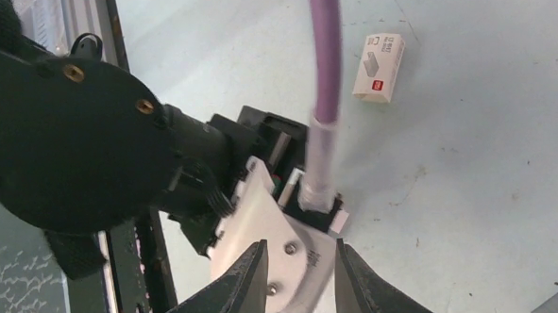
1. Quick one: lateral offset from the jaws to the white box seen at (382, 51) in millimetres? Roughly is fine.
Something like 67 mm right.
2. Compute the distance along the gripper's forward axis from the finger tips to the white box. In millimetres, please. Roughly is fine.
Around 230 mm to go.
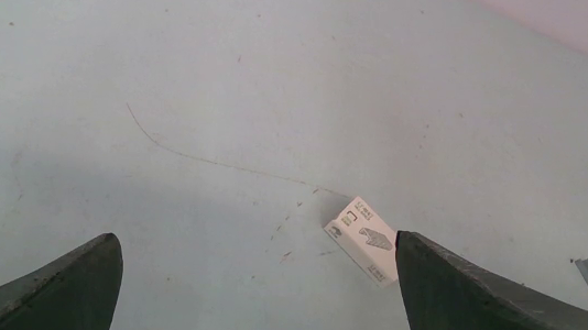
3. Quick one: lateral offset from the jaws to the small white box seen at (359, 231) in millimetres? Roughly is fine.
Something like 63 mm right.
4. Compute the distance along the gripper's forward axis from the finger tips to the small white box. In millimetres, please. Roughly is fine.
Around 90 mm to go.
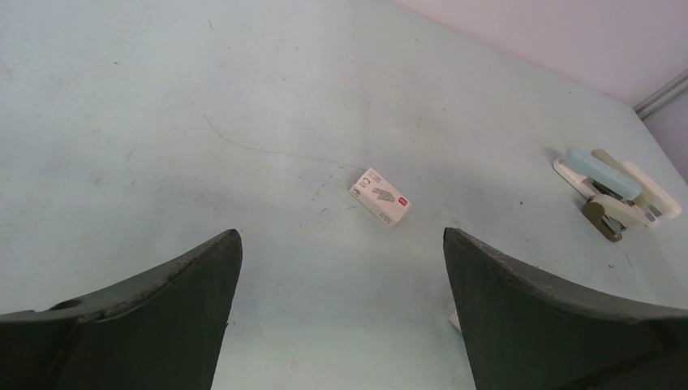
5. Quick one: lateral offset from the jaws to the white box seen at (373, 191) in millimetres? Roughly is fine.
Something like 28 mm right.
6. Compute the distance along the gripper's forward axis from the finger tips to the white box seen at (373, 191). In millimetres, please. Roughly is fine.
Around 132 mm to go.
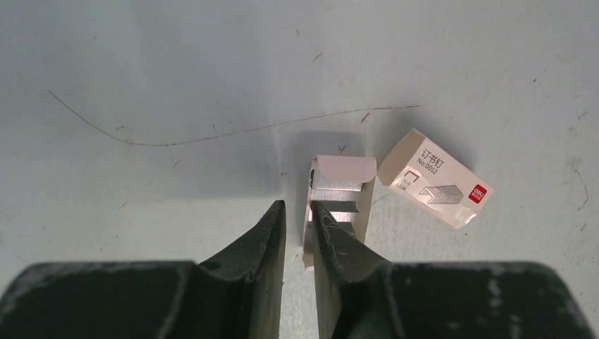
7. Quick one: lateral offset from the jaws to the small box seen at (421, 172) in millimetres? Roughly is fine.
Something like 59 mm right.
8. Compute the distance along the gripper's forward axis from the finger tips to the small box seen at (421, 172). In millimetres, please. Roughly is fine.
Around 10 mm to go.
